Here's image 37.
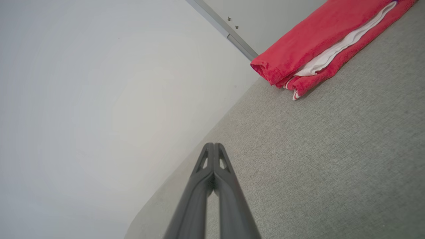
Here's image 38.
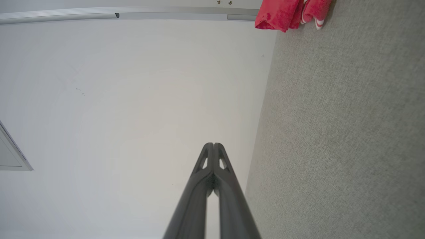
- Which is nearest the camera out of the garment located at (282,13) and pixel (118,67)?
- I'd say the garment located at (282,13).
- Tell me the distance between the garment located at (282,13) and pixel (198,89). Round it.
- That's roughly 39 cm.
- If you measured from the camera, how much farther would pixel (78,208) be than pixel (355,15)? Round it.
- 57 cm behind.
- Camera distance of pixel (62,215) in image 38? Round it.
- That's 71 cm.
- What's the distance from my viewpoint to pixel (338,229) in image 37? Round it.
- Pixel (338,229) in image 37 sits about 13 cm away.
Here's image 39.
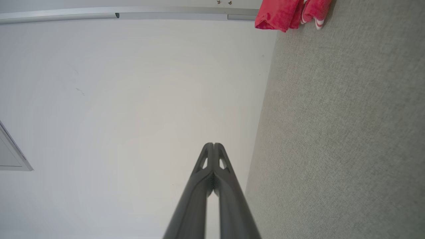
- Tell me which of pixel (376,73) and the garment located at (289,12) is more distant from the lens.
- The garment located at (289,12) lies farther out.
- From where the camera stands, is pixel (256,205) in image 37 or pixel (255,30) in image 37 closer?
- Pixel (256,205) in image 37 is closest.
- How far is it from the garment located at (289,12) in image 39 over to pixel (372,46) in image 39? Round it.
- Estimated: 11 cm.
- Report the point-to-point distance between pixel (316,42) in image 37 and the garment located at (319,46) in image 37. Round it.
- Approximately 1 cm.
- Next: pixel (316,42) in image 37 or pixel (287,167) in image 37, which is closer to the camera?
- Closer: pixel (287,167) in image 37
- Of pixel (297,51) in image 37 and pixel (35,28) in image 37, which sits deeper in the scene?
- The farther one is pixel (35,28) in image 37.
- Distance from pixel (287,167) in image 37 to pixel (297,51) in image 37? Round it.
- approx 17 cm
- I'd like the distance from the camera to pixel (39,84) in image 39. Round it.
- I'd say 51 cm.
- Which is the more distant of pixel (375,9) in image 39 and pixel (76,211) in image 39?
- I'd go with pixel (76,211) in image 39.
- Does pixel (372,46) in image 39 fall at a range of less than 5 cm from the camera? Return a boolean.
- False
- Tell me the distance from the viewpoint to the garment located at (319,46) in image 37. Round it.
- The garment located at (319,46) in image 37 sits about 22 cm away.
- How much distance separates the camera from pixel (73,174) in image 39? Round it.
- It's about 63 cm away.
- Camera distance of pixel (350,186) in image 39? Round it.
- Approximately 14 cm.
